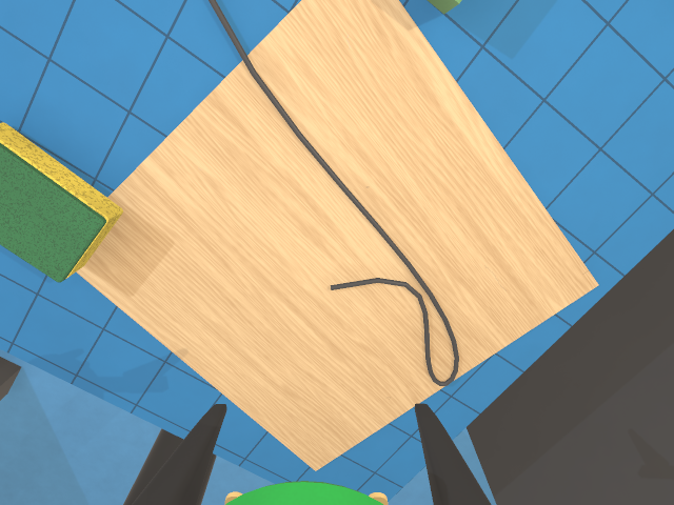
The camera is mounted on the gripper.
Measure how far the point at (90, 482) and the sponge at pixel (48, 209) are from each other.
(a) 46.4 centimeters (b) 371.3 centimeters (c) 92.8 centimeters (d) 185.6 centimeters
d
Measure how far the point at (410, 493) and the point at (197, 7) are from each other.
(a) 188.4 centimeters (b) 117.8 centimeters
a
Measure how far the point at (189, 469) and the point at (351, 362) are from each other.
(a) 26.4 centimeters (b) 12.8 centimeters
a
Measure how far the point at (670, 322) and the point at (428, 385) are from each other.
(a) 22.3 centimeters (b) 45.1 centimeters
b
